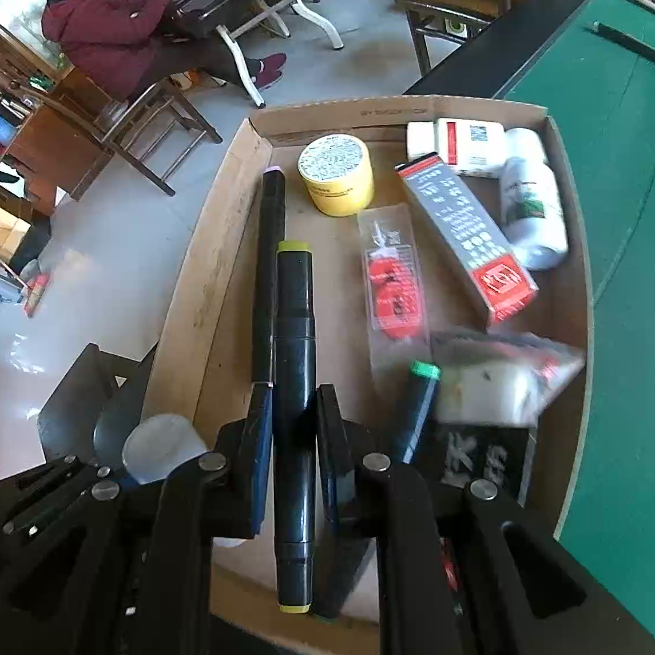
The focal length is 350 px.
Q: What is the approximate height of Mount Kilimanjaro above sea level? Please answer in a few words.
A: About 5,895 metres
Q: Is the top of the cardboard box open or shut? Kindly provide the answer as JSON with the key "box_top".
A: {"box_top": "open"}
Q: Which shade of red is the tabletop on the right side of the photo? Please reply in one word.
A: Green
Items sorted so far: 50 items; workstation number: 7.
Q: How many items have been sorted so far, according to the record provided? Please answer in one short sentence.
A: So far, 50 items have been sorted.
Q: How wide does the yellow jar at 336,175 measure in cm?
A: 3.9
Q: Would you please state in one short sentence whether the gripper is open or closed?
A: The gripper is closed around a black marker.
